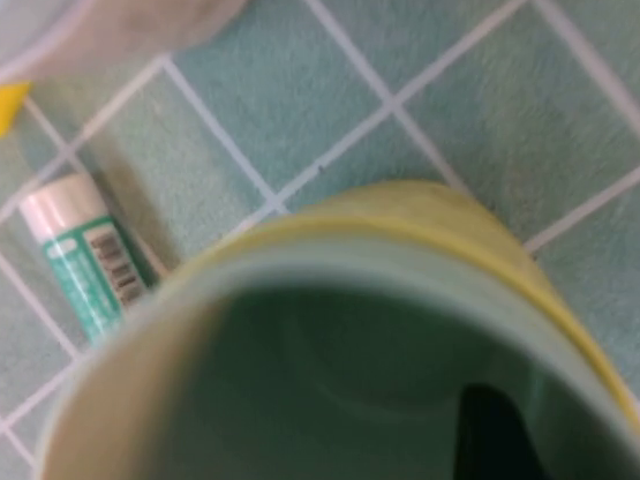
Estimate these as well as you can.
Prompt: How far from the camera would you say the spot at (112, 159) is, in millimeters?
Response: 200mm

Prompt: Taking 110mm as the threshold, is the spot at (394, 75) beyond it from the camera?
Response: Yes

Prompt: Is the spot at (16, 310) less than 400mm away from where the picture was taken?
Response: Yes

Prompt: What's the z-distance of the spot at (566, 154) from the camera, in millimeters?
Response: 175mm

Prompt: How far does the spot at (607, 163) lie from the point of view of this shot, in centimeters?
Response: 17.5cm

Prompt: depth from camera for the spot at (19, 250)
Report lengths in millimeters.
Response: 212mm

